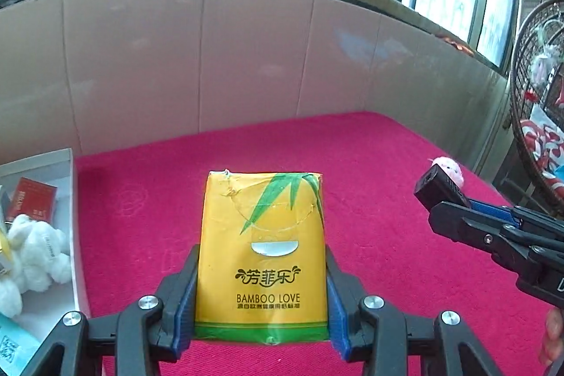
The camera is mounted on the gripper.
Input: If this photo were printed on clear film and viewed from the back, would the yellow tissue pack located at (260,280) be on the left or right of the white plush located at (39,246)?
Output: left
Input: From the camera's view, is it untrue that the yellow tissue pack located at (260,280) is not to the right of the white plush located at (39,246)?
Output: yes
